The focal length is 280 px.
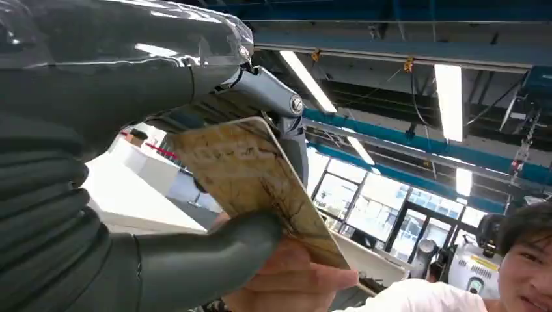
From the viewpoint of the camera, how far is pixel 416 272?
1.520 meters
